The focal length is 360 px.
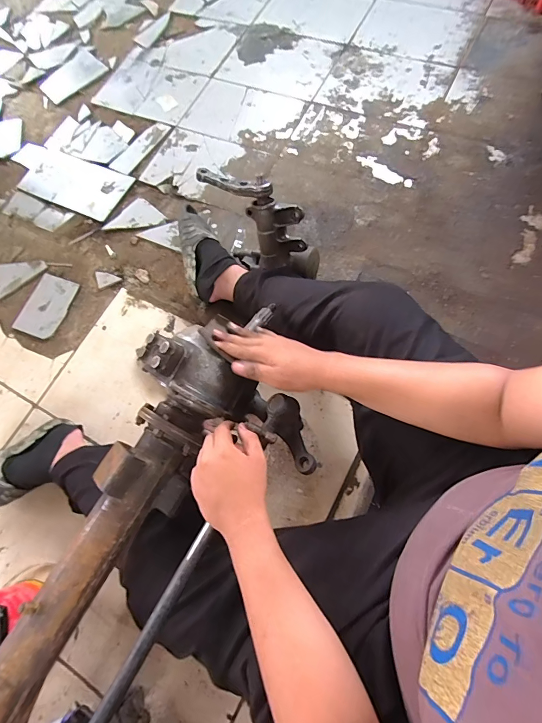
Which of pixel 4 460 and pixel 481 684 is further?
pixel 4 460

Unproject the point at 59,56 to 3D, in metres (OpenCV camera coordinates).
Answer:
(-0.759, -1.092, 1.292)

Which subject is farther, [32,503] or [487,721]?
[32,503]

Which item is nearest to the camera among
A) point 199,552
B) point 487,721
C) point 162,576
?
point 487,721

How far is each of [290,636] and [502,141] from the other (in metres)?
1.272

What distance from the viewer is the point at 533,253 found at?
89.5 cm

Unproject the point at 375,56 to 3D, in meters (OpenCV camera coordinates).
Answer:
(0.343, -1.007, 1.189)

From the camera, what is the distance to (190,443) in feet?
1.844

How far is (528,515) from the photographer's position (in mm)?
288

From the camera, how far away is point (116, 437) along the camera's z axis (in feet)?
2.971

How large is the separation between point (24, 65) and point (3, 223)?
0.655 meters

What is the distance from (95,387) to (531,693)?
950 mm

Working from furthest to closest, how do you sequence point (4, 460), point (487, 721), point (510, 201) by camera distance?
point (510, 201) > point (4, 460) > point (487, 721)

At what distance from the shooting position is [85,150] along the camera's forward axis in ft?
3.827

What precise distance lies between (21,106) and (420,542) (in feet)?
5.523

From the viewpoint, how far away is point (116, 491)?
525 millimetres

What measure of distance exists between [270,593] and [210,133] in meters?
1.270

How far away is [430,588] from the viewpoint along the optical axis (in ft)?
1.117

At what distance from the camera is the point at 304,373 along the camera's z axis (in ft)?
1.633

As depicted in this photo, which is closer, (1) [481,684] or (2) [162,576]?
(1) [481,684]

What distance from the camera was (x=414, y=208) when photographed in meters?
0.994

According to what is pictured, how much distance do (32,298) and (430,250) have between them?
1.111 meters

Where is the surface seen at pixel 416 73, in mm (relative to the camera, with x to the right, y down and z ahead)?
(464, -919, 1151)
